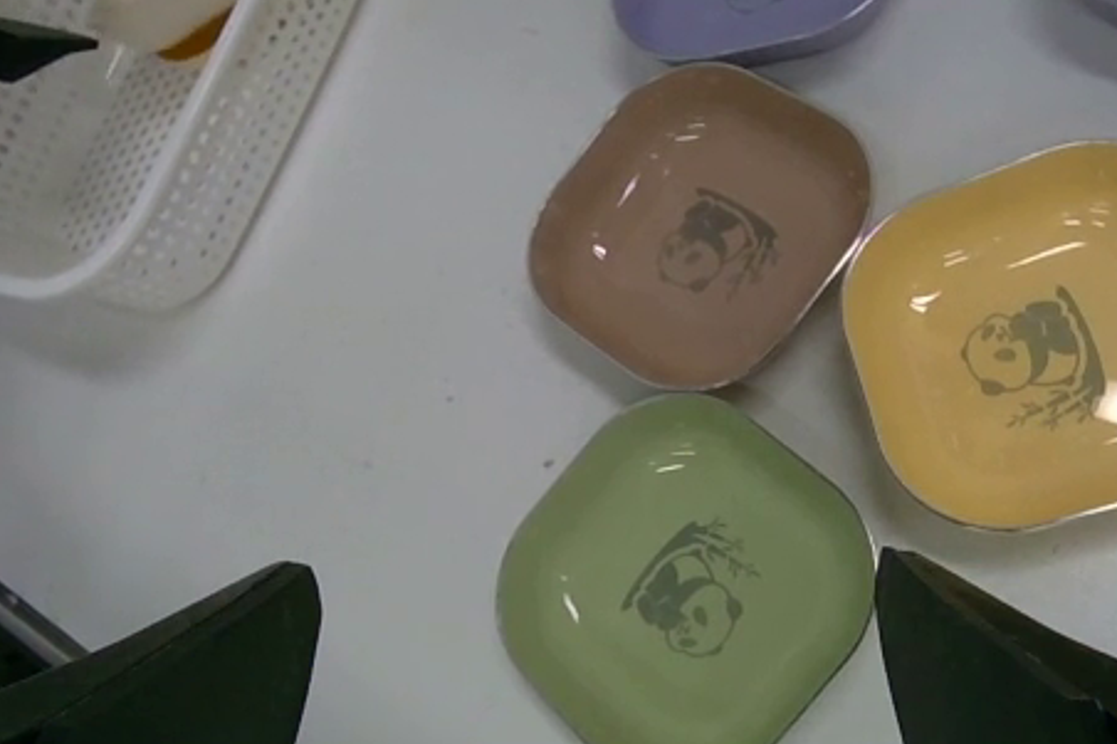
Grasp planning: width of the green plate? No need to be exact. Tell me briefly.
About 139 mm across.

